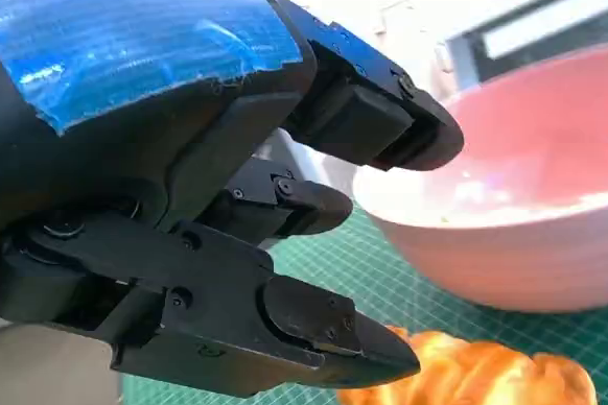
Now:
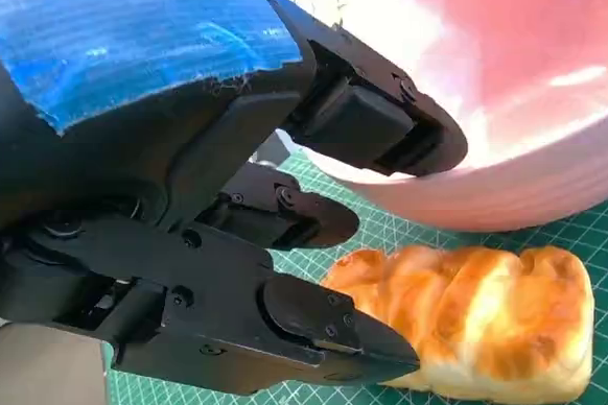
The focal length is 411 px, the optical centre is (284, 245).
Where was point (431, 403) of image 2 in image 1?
out of view
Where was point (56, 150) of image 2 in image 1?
on the gripper
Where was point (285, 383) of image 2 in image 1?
out of view
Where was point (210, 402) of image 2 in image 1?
out of view
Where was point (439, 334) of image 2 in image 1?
out of view
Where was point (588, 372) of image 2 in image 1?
out of view
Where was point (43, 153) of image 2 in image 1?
on the gripper
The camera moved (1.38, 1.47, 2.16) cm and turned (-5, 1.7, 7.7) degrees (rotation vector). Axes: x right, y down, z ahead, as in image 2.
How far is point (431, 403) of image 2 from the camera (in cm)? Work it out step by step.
Match in image 1: out of view, so can't triangulate
Estimated depth ~ 17.1 cm
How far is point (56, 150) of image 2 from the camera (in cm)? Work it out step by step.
Match in image 1: it moves with the camera, so can't triangulate
Estimated depth ~ 5.4 cm
